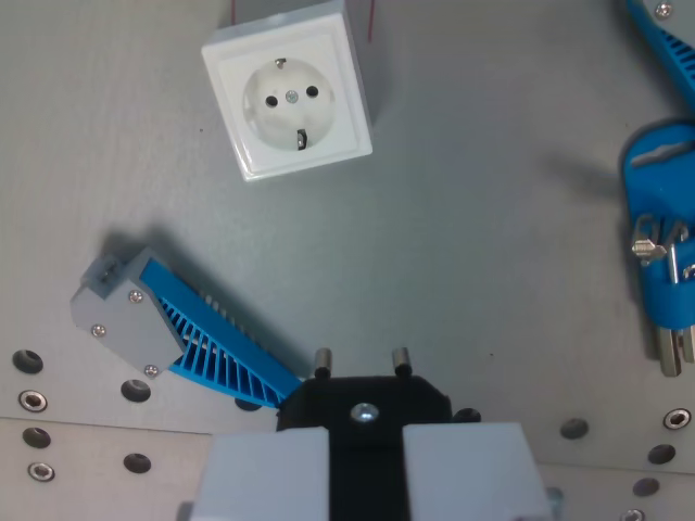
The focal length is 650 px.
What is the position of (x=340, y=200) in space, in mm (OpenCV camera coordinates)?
(-6, -36, 358)

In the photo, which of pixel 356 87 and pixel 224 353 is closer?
pixel 356 87

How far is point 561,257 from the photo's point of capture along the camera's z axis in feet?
1.24

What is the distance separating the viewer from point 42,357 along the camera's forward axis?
40.4 cm

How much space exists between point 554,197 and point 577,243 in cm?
3.3

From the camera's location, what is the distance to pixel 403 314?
15.45 inches

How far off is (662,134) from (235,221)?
23.0 centimetres

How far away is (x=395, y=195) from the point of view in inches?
14.08

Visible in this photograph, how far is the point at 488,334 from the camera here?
400 millimetres

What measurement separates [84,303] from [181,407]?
0.375 ft

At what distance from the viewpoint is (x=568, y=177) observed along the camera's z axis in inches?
13.96

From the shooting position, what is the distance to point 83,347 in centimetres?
40.1

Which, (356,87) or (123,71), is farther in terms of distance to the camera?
(123,71)

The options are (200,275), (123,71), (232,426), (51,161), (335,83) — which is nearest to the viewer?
(335,83)

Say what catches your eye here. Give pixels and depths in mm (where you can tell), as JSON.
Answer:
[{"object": "black plug", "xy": [364, 404]}, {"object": "white socket", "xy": [288, 100], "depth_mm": 299}]

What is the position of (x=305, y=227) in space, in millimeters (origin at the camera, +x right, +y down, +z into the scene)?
(-25, -22, 366)

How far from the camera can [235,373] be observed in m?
0.38

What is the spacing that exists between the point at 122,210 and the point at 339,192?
119mm
